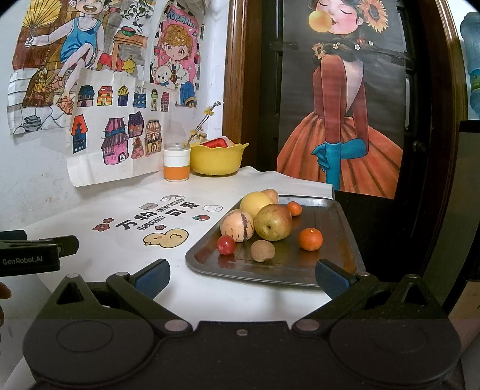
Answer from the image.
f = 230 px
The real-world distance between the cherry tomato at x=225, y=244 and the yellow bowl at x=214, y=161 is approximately forty-three centimetres.
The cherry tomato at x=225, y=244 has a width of two centimetres.
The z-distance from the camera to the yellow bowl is sixty-seven centimetres.
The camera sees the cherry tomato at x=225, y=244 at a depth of twenty-seven centimetres.
